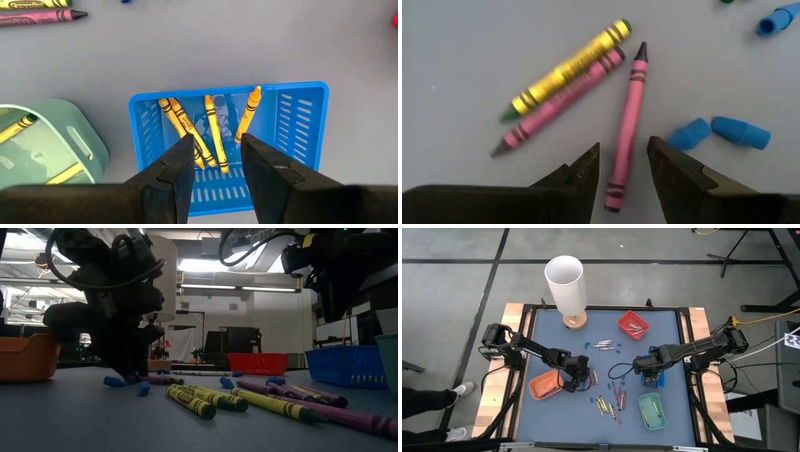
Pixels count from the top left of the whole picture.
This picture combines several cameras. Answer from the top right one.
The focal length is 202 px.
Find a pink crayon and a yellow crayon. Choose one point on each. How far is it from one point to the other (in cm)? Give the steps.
Pink crayon: pixel (627, 124), depth ≈ 10.2 cm
Yellow crayon: pixel (567, 68), depth ≈ 10.7 cm
Offset in the image plane ≈ 4.3 cm
Depth offset = 10.7 - 10.2 = 0.5 cm
Straight-line distance = sqrt(offset in the image plane^2 + depth offset^2) = sqrt(4.3^2 + 0.5^2) = 4.3 cm
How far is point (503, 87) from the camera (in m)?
0.11
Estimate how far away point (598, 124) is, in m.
0.11
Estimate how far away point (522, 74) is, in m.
0.11
